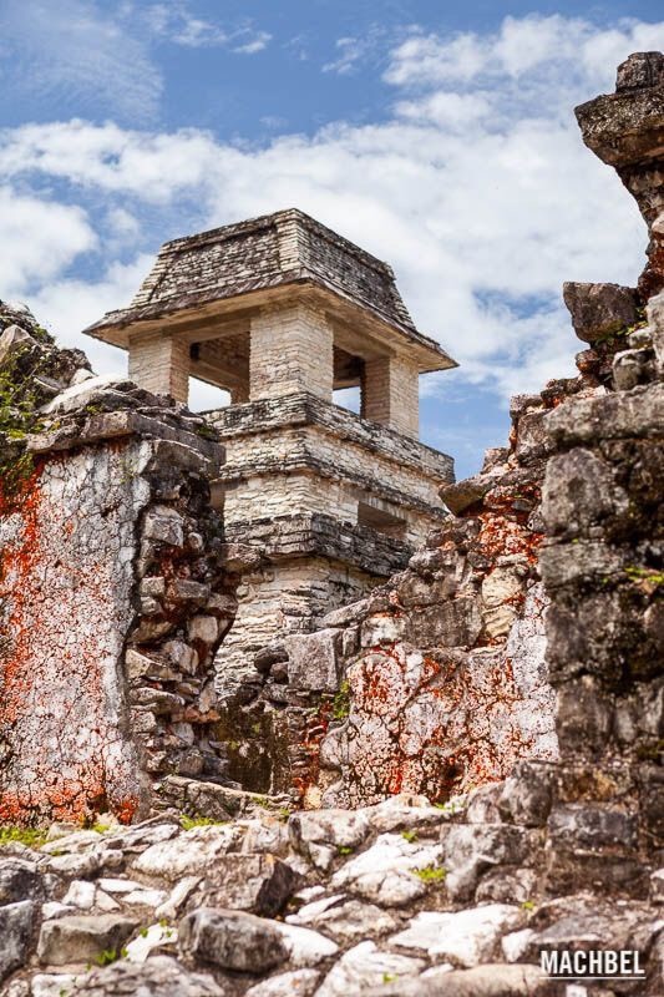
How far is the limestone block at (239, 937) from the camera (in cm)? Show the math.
Endpoints: (178, 933), (286, 949)
Physical size ≈ 31.5 cm
Size in the image = sqrt((286 - 178)^2 + (949 - 933)^2) = 109 px
Focal length ≈ 1150 px
Depth = focal length * physical size / size in the image = 1150 * 31.5 / 109 = 332.3 cm
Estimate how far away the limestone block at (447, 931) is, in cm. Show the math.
Endpoints: (388, 941), (523, 923)
Physical size ≈ 37.9 cm
Size in the image = sqrt((523 - 388)^2 + (941 - 923)^2) = 136 px
Depth = focal length * physical size / size in the image = 1150 * 37.9 / 136 = 320.5 cm
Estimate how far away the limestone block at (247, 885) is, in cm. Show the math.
Endpoints: (205, 874), (296, 889)
Physical size ≈ 29.3 cm
Size in the image = sqrt((296 - 205)^2 + (889 - 874)^2) = 92 px
Depth = focal length * physical size / size in the image = 1150 * 29.3 / 92 = 366.2 cm
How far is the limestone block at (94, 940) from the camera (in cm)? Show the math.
Endpoints: (39, 932), (138, 925)
Physical size ≈ 31.5 cm
Size in the image = sqrt((138 - 39)^2 + (932 - 925)^2) = 99 px
Depth = focal length * physical size / size in the image = 1150 * 31.5 / 99 = 365.9 cm
